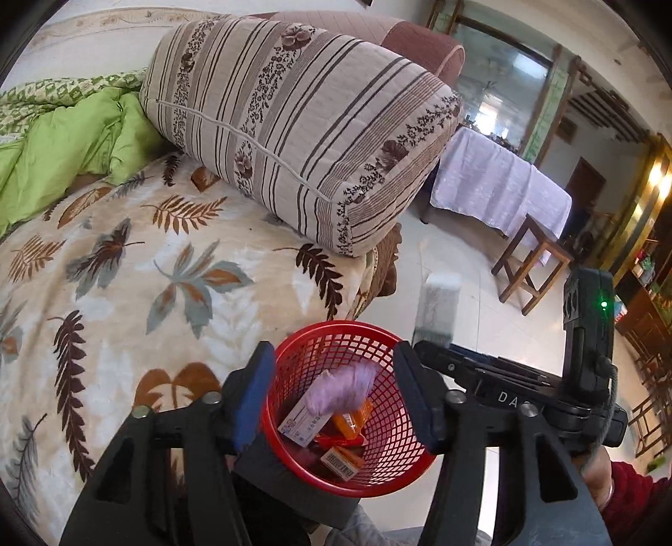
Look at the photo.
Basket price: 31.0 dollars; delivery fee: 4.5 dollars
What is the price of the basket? The basket costs 31.0 dollars.
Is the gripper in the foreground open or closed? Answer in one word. Open
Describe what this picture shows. A black gripper reaches toward a red plastic basket of small items beside a bed with a leaf-patterned cover and a striped bolster, with another black device to the right and a tiled room beyond.
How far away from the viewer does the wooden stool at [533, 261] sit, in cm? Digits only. 114.2
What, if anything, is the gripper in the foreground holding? The gripper in the foreground does not appear to be holding anything.
